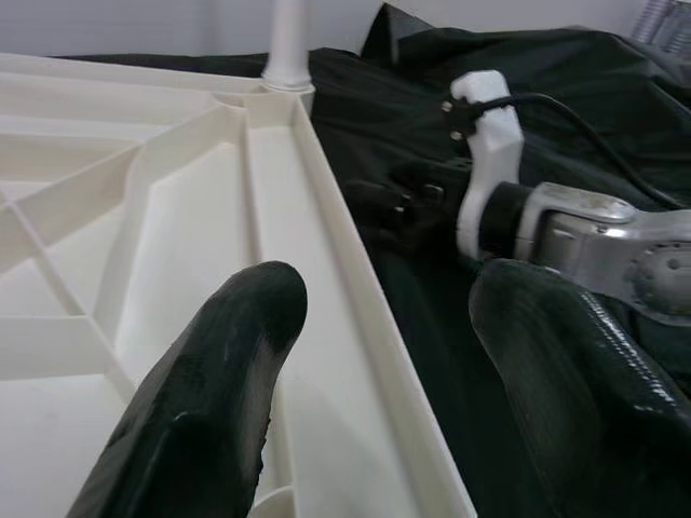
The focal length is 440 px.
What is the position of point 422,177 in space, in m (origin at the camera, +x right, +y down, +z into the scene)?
(0.049, -0.056, 0.299)

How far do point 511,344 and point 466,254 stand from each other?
20.5 cm

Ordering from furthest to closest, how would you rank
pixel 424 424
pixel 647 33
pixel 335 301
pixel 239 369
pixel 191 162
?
pixel 647 33
pixel 191 162
pixel 335 301
pixel 424 424
pixel 239 369

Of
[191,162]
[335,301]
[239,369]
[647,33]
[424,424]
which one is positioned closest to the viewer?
[239,369]

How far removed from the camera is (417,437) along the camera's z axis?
14.5 centimetres

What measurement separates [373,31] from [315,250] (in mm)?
592

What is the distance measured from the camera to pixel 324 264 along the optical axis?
23.5cm

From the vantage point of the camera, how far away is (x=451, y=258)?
302 mm

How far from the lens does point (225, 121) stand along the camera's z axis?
34.0 centimetres

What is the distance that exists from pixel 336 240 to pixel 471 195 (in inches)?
3.58

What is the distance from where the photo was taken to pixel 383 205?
0.303 m

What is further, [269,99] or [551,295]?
[269,99]

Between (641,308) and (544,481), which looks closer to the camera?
(544,481)

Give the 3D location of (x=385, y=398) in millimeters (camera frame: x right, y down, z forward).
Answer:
(13, 53, 166)

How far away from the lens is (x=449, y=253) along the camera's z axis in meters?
0.301

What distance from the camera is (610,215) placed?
23.9cm

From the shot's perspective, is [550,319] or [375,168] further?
[375,168]

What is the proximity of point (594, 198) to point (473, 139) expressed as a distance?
0.256 ft

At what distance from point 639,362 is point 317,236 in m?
0.206

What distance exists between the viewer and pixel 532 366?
0.240ft

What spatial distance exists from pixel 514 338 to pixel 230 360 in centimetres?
5.1

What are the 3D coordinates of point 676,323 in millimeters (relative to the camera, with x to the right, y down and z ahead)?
(179, 35, 237)

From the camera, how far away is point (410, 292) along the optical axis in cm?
26.9
